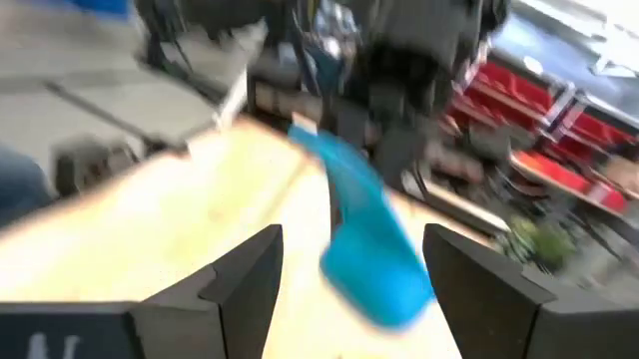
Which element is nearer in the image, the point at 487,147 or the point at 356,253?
the point at 356,253

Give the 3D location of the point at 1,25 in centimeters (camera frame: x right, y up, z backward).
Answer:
(-224.1, 108.6, -225.4)

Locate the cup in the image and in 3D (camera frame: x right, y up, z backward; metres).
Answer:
(371,261), at (0.020, -0.033, -0.133)

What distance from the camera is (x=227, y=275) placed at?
0.226 feet

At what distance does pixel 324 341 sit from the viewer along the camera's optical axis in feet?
1.014

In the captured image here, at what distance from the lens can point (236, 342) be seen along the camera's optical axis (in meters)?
0.066

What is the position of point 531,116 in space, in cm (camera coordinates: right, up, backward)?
(251.5, 77.9, -385.8)

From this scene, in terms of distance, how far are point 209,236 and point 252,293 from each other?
1.015 ft

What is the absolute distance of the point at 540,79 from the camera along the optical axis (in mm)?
3773

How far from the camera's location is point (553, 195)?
3.241 metres

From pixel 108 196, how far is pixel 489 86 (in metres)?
4.388

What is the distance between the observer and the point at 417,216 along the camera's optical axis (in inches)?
25.78

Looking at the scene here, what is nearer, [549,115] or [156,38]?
[156,38]

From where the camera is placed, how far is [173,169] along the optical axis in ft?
1.438

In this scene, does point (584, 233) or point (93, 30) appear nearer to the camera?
point (93, 30)

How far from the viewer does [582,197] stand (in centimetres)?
295.0

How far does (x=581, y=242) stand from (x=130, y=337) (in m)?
4.296

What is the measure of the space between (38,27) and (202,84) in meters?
2.768
